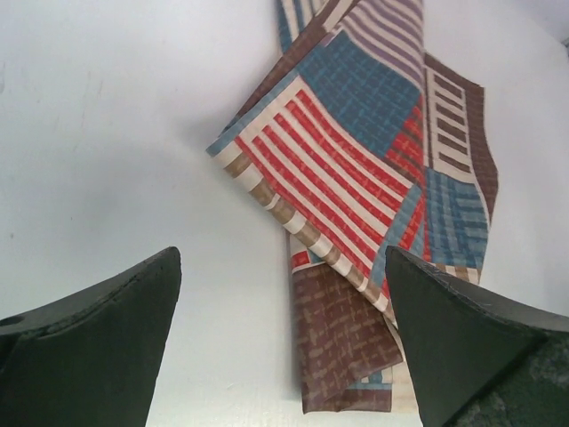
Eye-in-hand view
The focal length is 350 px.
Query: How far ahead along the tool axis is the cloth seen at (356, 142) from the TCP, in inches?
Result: About 6.3 in along the axis.
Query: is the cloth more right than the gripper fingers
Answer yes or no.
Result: yes
